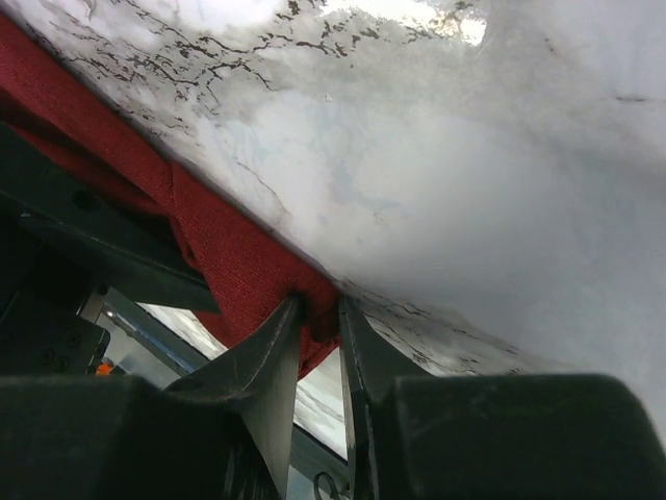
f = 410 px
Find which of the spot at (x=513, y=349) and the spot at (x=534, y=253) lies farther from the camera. The spot at (x=513, y=349)
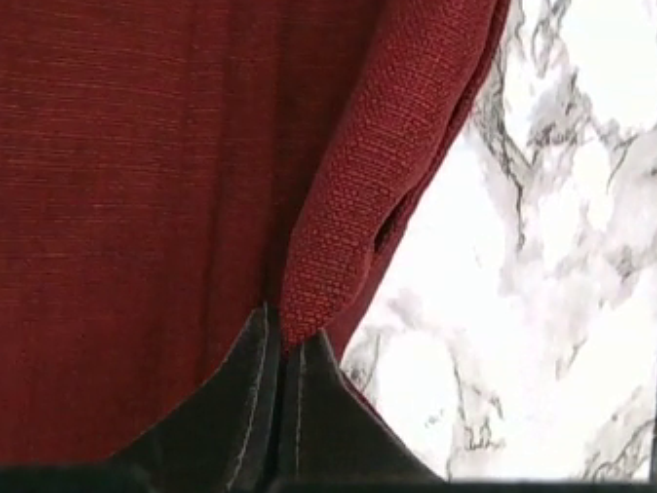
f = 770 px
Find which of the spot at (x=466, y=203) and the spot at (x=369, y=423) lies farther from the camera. The spot at (x=466, y=203)
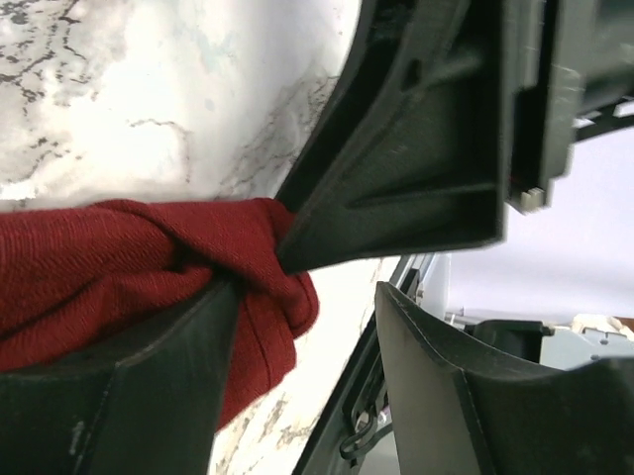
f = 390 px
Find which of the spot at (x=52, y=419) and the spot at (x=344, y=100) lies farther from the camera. The spot at (x=344, y=100)
